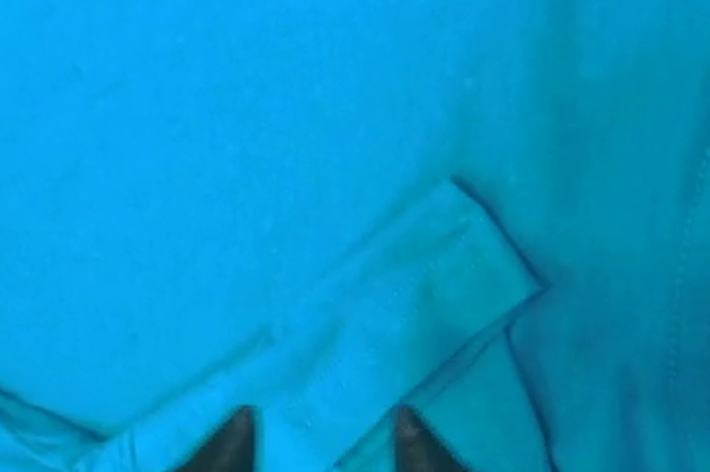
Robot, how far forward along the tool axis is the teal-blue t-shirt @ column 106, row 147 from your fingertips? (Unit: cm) 14.6
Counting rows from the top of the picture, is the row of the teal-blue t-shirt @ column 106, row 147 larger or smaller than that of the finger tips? smaller
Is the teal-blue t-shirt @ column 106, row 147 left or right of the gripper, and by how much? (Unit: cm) left by 8.1
